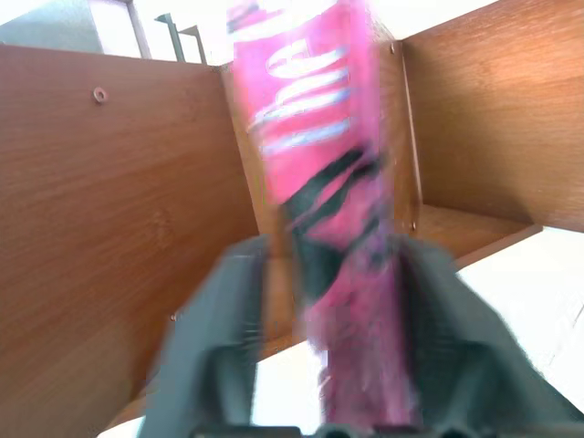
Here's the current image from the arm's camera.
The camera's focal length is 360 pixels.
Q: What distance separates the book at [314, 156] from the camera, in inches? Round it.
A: roughly 3in
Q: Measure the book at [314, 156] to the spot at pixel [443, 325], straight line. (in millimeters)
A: roughly 40mm
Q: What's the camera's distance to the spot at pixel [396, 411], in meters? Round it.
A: roughly 0.08m
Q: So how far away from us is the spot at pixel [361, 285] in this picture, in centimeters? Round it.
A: roughly 7cm
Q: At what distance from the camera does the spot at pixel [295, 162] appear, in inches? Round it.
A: roughly 3in
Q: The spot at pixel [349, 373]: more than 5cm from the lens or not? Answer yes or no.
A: yes
